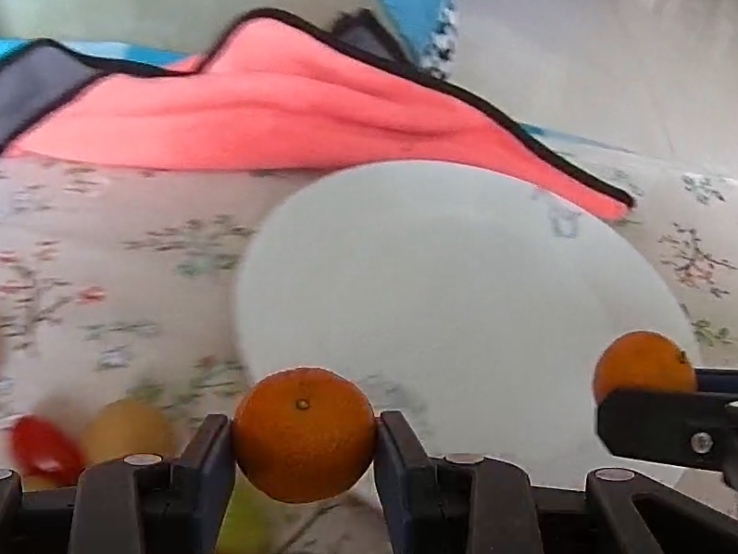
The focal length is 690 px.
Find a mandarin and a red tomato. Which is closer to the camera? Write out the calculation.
Mandarin: at (305, 433), depth ≈ 13.6 cm
Red tomato: at (43, 444), depth ≈ 20.5 cm
Compare the depths: 13.6 < 20.5
Closer to the camera: mandarin
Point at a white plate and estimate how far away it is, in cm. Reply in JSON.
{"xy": [456, 291], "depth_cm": 29.8}
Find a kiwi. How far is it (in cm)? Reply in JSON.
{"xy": [127, 430], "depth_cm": 20.8}
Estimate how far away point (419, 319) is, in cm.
28.4
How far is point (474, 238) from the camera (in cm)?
32.4
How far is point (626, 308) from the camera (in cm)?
29.7
